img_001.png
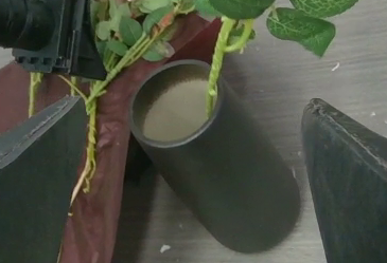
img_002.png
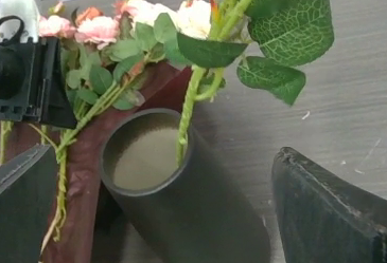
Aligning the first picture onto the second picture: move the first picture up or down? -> down
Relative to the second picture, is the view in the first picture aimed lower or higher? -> lower
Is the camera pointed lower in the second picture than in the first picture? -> no
